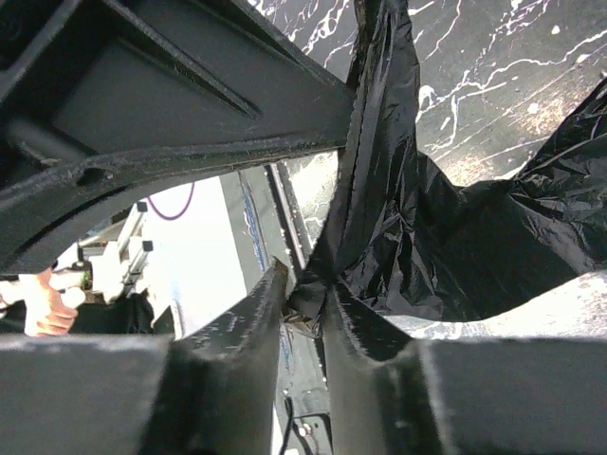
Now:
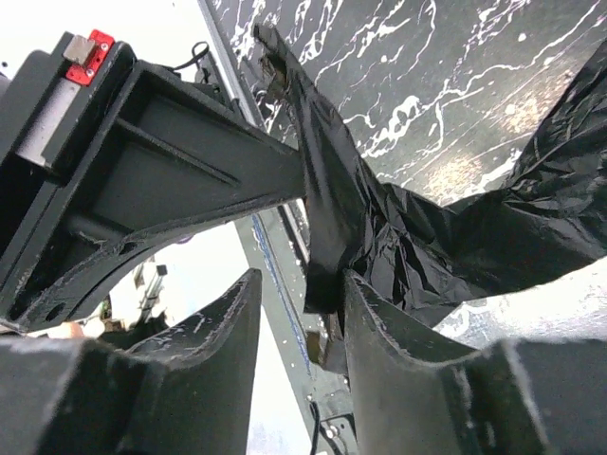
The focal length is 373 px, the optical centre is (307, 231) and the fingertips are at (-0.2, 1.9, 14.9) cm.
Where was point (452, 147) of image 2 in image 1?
[465, 144]
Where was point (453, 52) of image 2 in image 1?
[477, 41]
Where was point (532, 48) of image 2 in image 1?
[566, 43]
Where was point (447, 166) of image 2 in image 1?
[456, 164]
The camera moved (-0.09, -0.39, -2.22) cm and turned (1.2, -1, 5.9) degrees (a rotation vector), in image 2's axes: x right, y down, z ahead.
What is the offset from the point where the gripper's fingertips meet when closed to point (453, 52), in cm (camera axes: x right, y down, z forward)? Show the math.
Match in image 1: (477, 41)
Lens distortion: small
Corrected for the turn = (477, 41) rotated by (-1.2, 1, -5.9) degrees = (463, 33)
Shift in y = 33 − 52 = -19 px
Pixels from centre = 33 − 231 = -198 px
Depth = (focal length × move down − pixels from centre × move ahead) ÷ shift = (373 × (-0.39) − (-198) × (-2.22)) ÷ (-19) = (-145.47 − 439.56) ÷ (-19) = -585.03 ÷ (-19) = 30.8 cm
Right of the camera ≈ 12.3 cm
Down from the camera ≈ -15.0 cm
Offset = (right, down, depth) − fingertips = (12.3, -15.0, 30.8) − (-0.2, 1.9, 14.9) = (12.5, -16.9, 15.9) cm
Would the fingertips close on that exact spot? no
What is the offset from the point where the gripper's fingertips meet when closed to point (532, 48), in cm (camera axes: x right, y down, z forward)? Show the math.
Match in image 1: (566, 43)
Lens distortion: small
Corrected for the turn = (566, 43) rotated by (-1.2, 1, -5.9) degrees = (552, 25)
Shift in y = 25 − 48 = -23 px
Pixels from centre = 25 − 231 = -206 px
Depth = (focal length × move down − pixels from centre × move ahead) ÷ shift = (373 × (-0.39) − (-206) × (-2.22)) ÷ (-23) = (-145.47 − 457.32) ÷ (-23) = -602.79 ÷ (-23) = 26.2 cm
Right of the camera ≈ 16.1 cm
Down from the camera ≈ -13.0 cm
Offset = (right, down, depth) − fingertips = (16.1, -13.0, 26.2) − (-0.2, 1.9, 14.9) = (16.3, -14.9, 11.3) cm
Would the fingertips close on that exact spot? no
